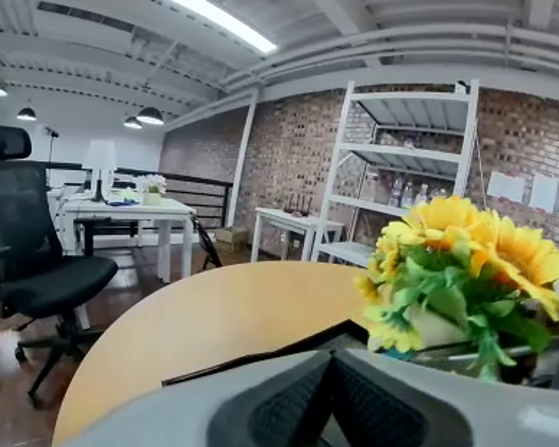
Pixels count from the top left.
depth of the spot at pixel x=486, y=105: 1.26 metres
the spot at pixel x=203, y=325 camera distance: 0.34 metres
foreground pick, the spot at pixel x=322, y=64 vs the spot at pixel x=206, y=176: the spot at pixel x=322, y=64
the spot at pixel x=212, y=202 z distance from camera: 4.05 metres
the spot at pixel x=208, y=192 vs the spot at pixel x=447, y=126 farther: the spot at pixel x=208, y=192
